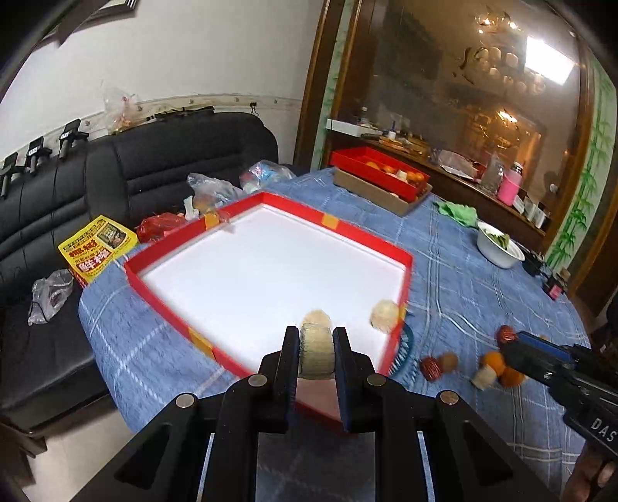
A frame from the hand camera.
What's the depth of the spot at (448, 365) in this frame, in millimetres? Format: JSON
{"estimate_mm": 202}

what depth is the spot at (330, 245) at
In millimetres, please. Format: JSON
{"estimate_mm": 344}

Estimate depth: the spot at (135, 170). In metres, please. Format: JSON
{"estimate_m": 0.748}

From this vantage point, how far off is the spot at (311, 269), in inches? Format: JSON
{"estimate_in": 11.4}

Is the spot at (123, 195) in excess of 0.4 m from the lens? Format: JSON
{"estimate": true}

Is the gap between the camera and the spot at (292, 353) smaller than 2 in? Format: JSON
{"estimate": false}

